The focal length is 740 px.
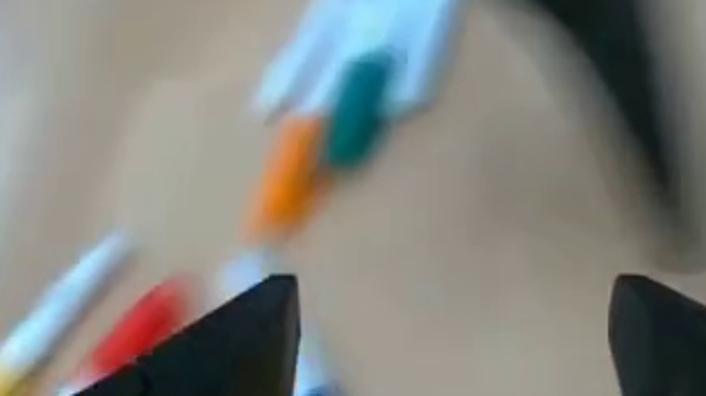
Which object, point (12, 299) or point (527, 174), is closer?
point (527, 174)

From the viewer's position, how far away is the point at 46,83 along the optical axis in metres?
0.293

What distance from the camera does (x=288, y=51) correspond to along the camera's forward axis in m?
0.245

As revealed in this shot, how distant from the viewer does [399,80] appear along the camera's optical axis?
22.7 centimetres

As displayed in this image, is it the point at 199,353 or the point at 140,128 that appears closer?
the point at 199,353

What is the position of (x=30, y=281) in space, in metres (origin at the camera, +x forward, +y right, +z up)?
(0.255, -0.110, -0.028)

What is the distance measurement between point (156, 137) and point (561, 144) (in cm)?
13.9

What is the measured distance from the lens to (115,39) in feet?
0.949

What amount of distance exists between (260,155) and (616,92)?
0.135 metres

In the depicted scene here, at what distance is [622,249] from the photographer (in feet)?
0.626

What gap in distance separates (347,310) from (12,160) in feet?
0.499

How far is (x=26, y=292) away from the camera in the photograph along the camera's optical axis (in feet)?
0.830

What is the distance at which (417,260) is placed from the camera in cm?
21.0

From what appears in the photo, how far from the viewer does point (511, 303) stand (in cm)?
19.5

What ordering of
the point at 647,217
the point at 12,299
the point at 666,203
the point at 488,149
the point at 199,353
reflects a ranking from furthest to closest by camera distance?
1. the point at 12,299
2. the point at 488,149
3. the point at 647,217
4. the point at 666,203
5. the point at 199,353

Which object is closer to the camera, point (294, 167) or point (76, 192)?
point (294, 167)

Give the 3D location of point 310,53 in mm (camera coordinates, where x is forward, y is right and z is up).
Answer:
(243, -14, 48)

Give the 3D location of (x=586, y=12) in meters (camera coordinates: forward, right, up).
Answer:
(0.127, 0.041, 0.032)

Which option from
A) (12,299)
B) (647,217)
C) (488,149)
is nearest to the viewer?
(647,217)

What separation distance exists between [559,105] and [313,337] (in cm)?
9.8

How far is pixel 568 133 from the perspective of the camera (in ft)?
0.687

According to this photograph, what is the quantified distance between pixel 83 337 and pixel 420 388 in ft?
0.368
